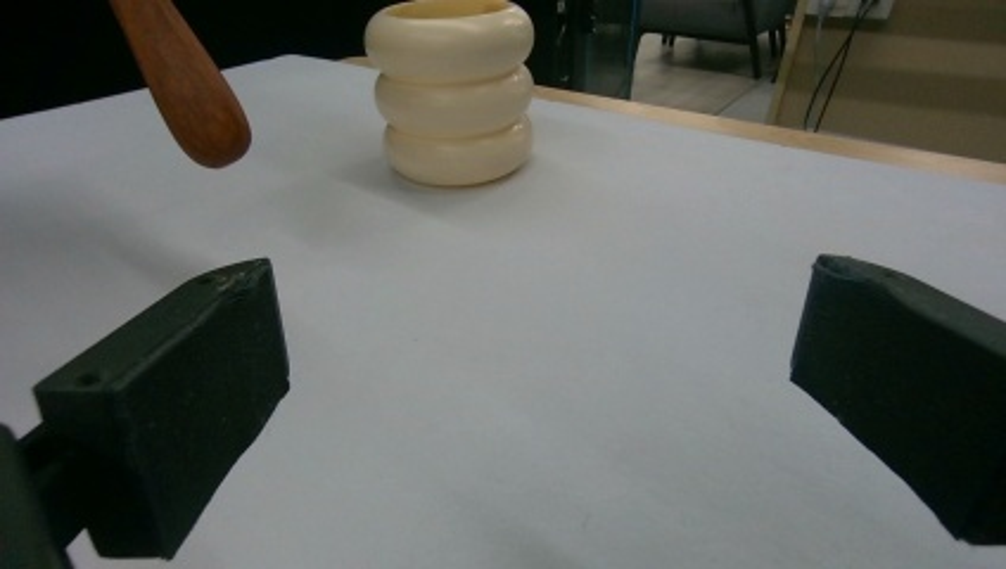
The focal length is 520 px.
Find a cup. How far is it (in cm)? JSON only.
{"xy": [459, 96], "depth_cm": 29.9}
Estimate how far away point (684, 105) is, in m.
2.687
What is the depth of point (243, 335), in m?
0.078
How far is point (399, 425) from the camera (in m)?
0.183
